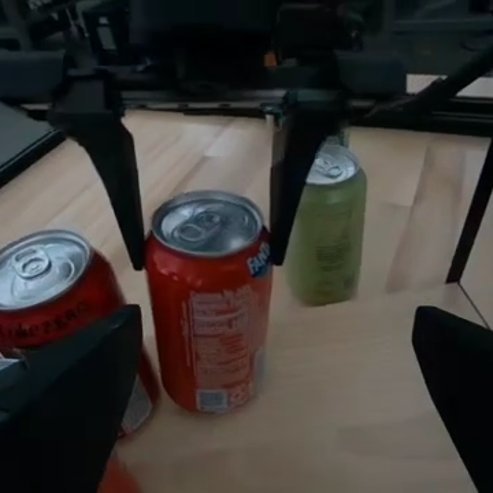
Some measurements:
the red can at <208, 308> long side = 13 cm
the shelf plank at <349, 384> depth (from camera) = 28 cm
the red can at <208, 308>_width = 6 cm
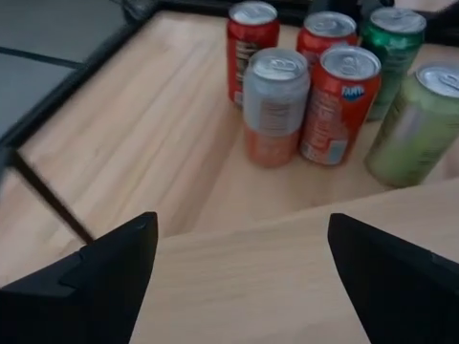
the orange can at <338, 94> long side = 13 cm
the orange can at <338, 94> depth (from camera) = 29 cm
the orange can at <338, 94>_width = 6 cm
